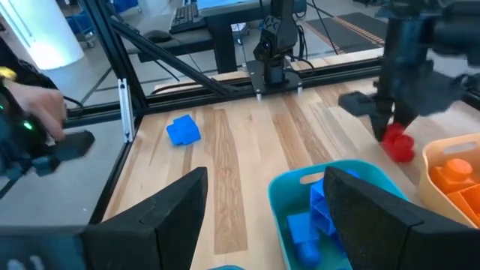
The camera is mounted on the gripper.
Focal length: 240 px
For someone standing opposite the camera and facing it, is the orange block at x=451, y=176 to their left or right of the blue block at x=182, y=130?
[A] right
[B] left
B

If image x increased to the left instead, would the x of the orange block at x=451, y=176 minus the x of the blue block at x=182, y=130 be negative or positive?
[A] positive
[B] negative
B

If the orange block at x=451, y=176 and the blue block at x=182, y=130 swapped places, would the orange block at x=451, y=176 look bigger to the camera afterward?
[A] no
[B] yes
A

If an object at the centre and the red block at x=397, y=142 were listed from left to right, would the red block at x=397, y=142 be listed after or before the centre object?
[A] before
[B] after
B

